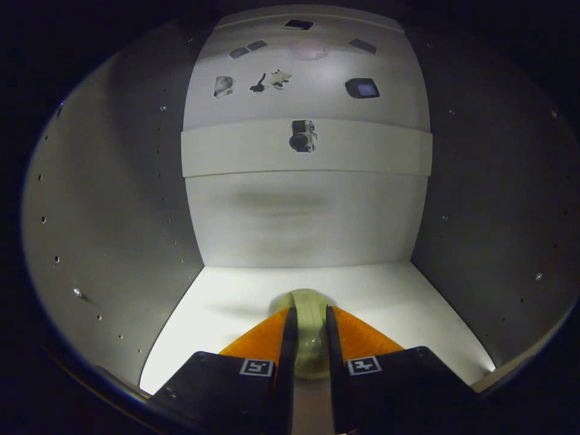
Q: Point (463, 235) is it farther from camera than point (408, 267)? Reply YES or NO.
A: NO
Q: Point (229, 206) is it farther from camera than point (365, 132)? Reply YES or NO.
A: YES
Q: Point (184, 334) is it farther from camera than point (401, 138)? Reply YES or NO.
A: NO
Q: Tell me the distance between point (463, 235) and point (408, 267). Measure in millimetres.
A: Around 125 mm
